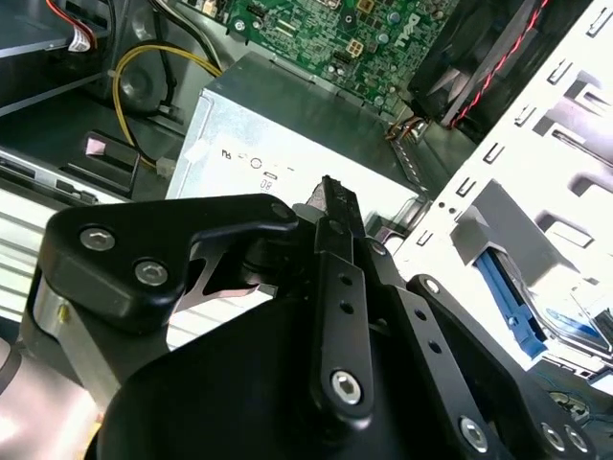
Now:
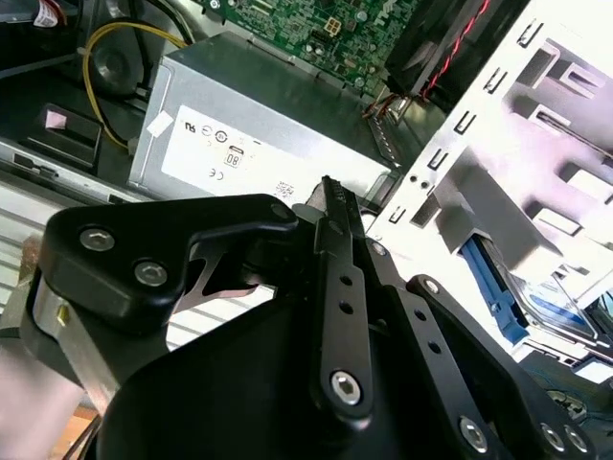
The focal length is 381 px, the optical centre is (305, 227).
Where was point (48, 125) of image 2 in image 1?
[88, 151]
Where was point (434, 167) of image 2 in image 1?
[462, 194]
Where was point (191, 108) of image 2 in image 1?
[227, 137]
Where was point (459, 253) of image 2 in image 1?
[473, 265]
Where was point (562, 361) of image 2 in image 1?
[578, 374]
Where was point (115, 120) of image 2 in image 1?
[141, 138]
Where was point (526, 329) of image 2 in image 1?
[544, 343]
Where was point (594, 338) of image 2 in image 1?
[609, 351]
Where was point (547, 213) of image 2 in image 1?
[560, 226]
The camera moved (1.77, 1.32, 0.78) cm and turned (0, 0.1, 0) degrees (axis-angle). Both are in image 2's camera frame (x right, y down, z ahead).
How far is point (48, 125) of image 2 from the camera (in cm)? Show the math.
Same point in image 1: (88, 151)
Lens distortion: small
With the camera's turn undone = (88, 151) rotated by (0, -0.1, 0) degrees = (87, 151)
Parallax in x = 87 - 48 = 39 px
Pixels from centre = 87 - 305 = -218 px
Depth = (focal length × move right - pixels from centre × move ahead) / parallax = (381 × 1.77 - (-218) × 0.78) / 39 = (674.37 - (-170.04)) / 39 = 844.41 / 39 = 21.7 cm
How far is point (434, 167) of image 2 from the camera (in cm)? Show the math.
Same point in image 1: (462, 194)
Lens distortion: small
With the camera's turn undone = (462, 194) rotated by (0, -0.1, 0) degrees = (461, 194)
Parallax in x = 461 - 434 = 27 px
Pixels from centre = 461 - 305 = 156 px
Depth = (focal length × move right - pixels from centre × move ahead) / parallax = (381 × 1.77 - 156 × 0.78) / 27 = (674.37 - 121.68) / 27 = 552.69 / 27 = 20.5 cm
